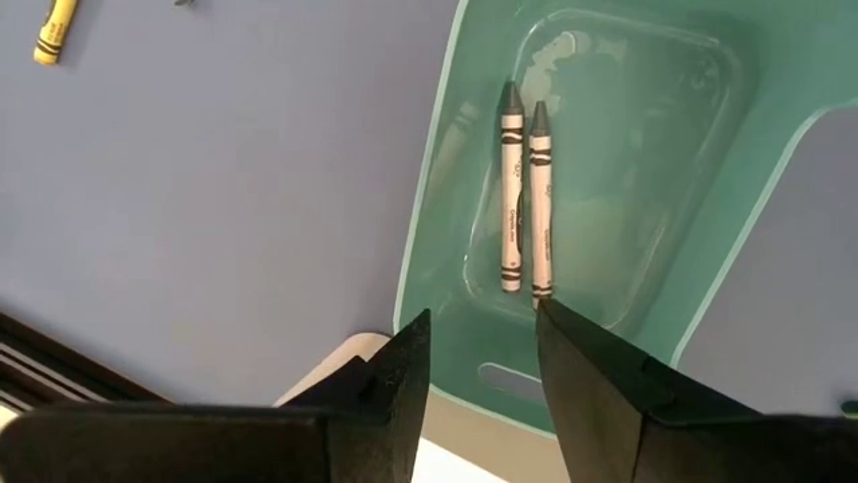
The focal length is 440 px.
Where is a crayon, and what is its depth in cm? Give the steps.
Pixel: (514, 108)
Endpoints: (512, 82), (512, 291)
Apparent size = 291 - 82 = 209 px
Physical size ≈ 8.9 cm
Distance = focal length · physical size / apparent size = 440 · 8.9 / 209 = 18.7 cm
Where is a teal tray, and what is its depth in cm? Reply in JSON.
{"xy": [687, 86], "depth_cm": 15.7}
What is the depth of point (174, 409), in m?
0.035
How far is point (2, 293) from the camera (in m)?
0.327
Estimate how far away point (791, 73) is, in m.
0.125
